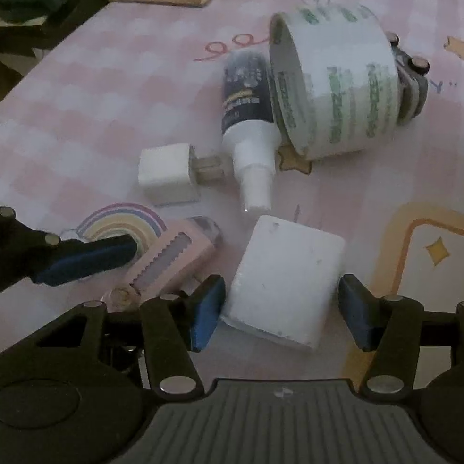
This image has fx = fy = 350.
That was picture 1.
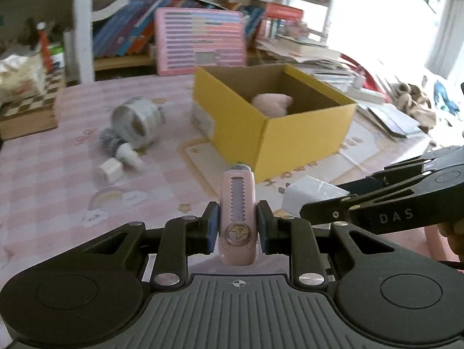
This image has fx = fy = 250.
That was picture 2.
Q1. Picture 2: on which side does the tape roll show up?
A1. left

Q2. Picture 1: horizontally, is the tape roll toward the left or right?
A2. right

